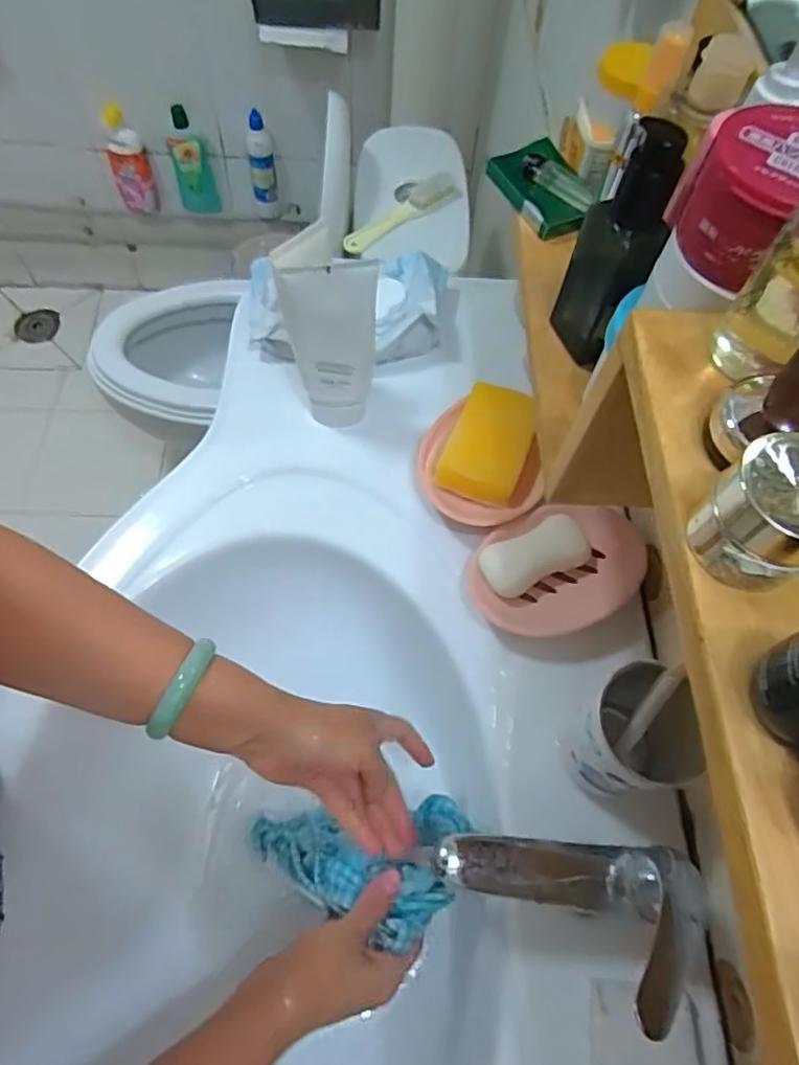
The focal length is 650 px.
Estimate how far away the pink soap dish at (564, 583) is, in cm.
55.4
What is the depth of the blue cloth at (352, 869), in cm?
49.5
